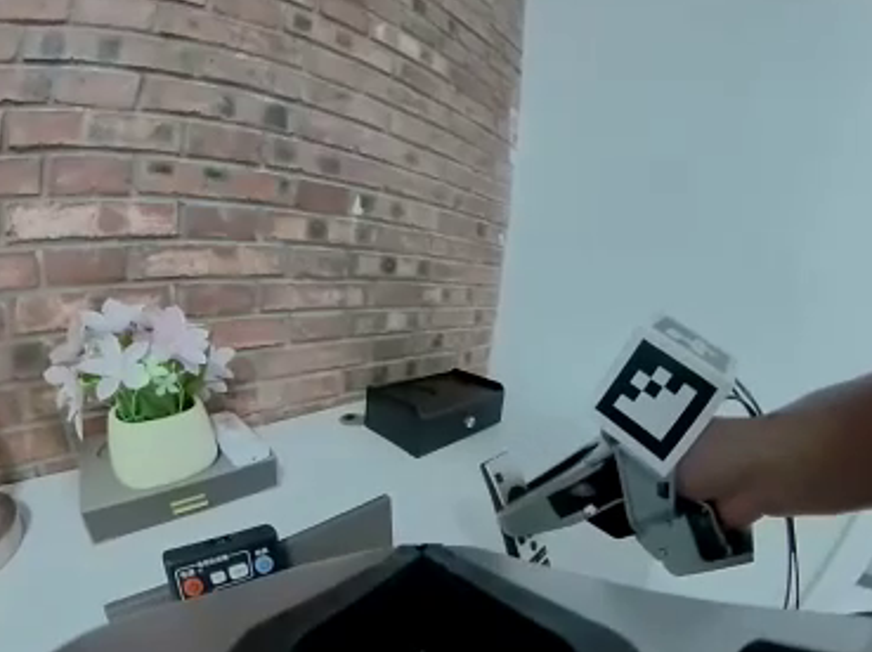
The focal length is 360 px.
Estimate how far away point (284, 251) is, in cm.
55.7
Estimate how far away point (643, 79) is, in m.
0.644
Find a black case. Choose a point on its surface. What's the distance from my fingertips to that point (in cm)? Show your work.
Where the fingertips would meet: pixel (441, 542), depth ≈ 11.0 cm
Black case: pixel (428, 414), depth ≈ 56.0 cm
Ahead = object depth − fingertip depth = 56.0 − 11.0 = 45.0 cm
Right of the fingertips ≈ 1.1 cm
Down from the fingertips ≈ 0.4 cm
Distance = √(ahead² + right² + down²) = √(45.0² + 1.1² + 0.4²) = 45.0 cm
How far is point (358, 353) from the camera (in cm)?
73.1
